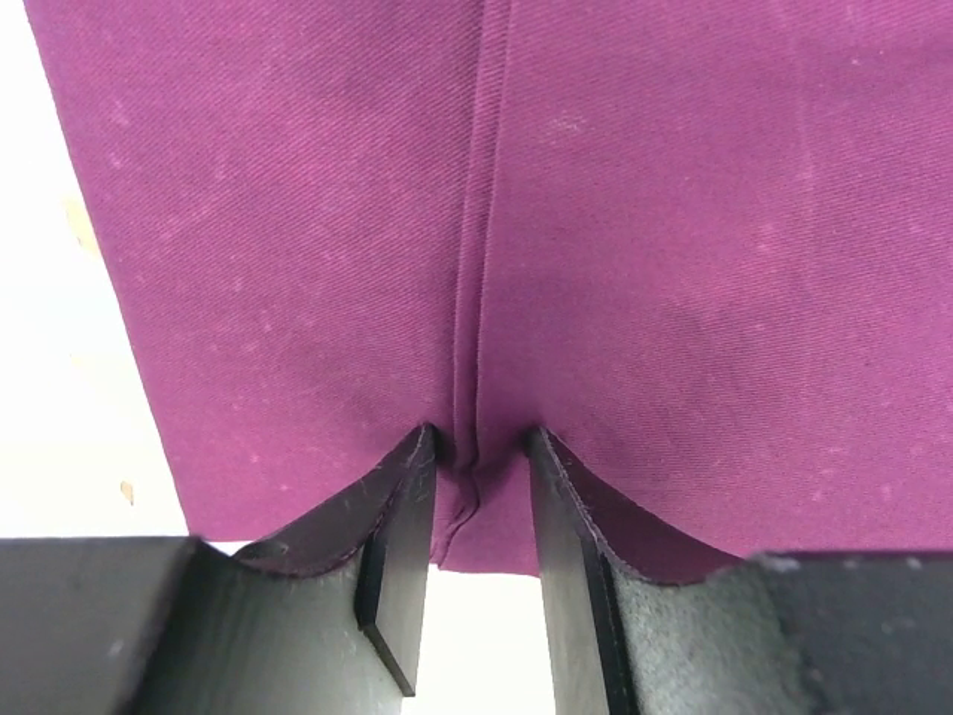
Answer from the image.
the cloth located at [646, 230] left-right offset - Right by 32 millimeters.
